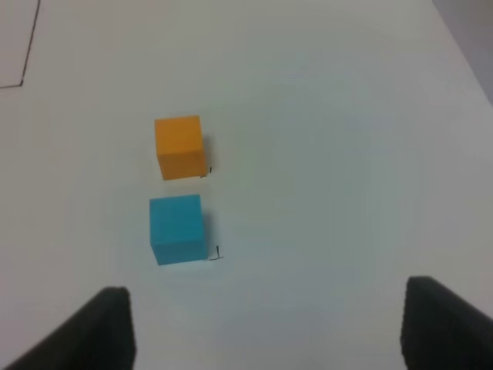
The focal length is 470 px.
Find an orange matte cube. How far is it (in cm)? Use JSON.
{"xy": [179, 135], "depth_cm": 41.0}
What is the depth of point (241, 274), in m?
0.381
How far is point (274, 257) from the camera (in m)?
0.389
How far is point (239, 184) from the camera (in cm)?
43.1
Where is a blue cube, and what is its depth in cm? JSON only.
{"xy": [177, 223], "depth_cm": 36.2}
